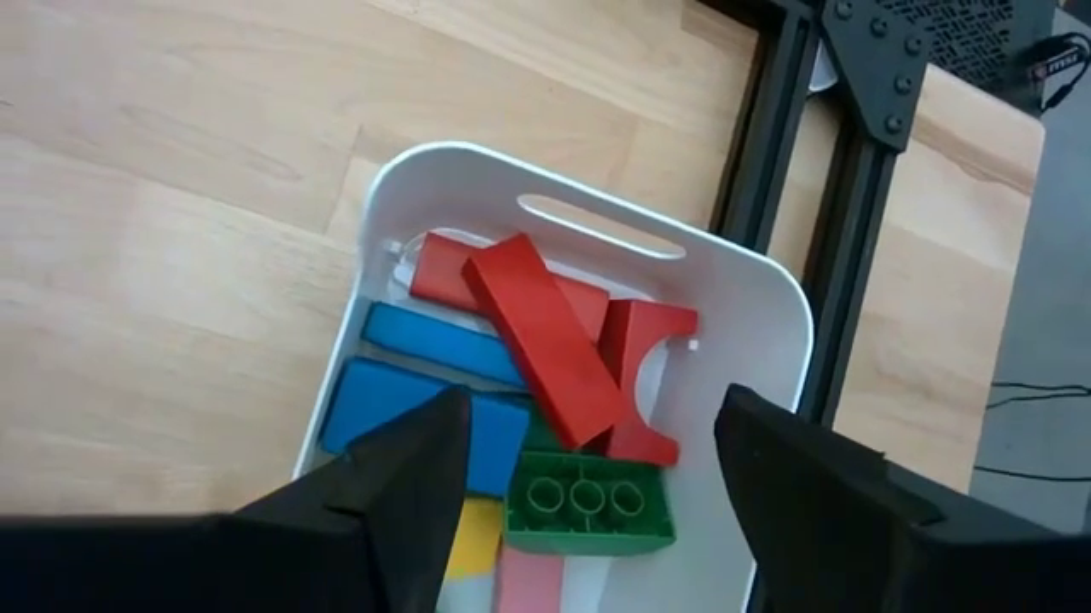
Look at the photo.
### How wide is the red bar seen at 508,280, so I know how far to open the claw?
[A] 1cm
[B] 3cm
B

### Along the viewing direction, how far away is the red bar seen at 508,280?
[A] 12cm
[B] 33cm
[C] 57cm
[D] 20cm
D

